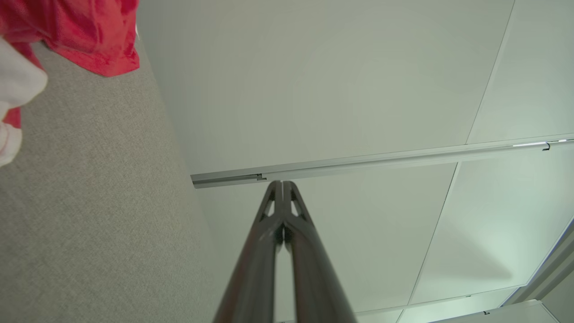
The spot at pixel 280,83 appears at a camera distance of 53.7cm.
The z-distance from the camera to the pale wall seen at 337,81 is 53.9cm.
Measured from the camera, the spot at pixel 178,66 is 51.6cm away.
A string stretched from the spot at pixel 274,134 to the pale wall seen at 337,81 would measure 20.6cm.
The range from the camera to the spot at pixel 228,79 is 53.5cm.
The spot at pixel 212,90 is at a depth of 54.6cm.
From the lens, the spot at pixel 454,86 is about 56.1cm away.
A straight line from the spot at pixel 277,91 to the spot at pixel 212,90 would be 15.9cm long.
